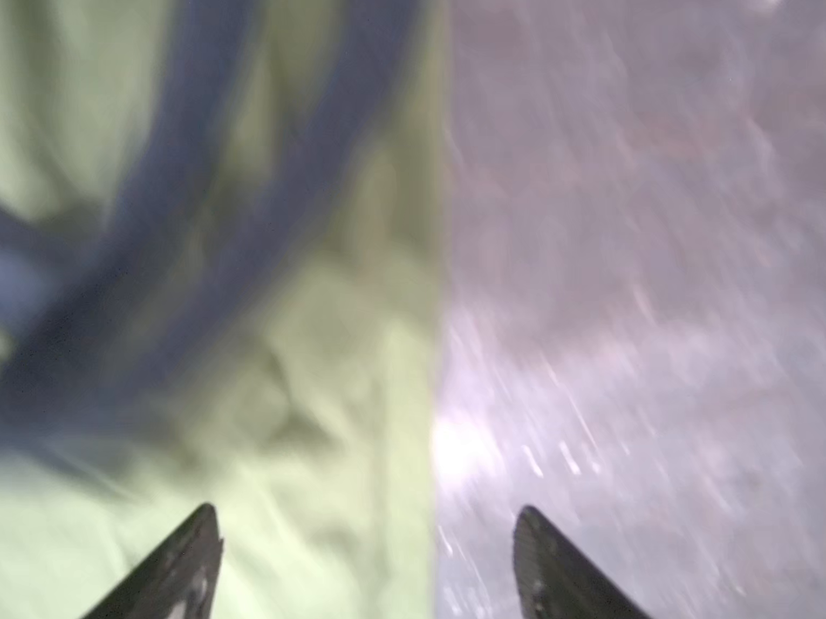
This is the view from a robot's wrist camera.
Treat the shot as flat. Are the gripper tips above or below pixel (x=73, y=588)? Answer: above
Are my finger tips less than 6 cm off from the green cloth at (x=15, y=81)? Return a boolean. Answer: false
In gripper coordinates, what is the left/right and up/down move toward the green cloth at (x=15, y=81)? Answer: 8.3 cm left; 9.5 cm up
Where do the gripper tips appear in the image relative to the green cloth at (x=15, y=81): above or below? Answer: below
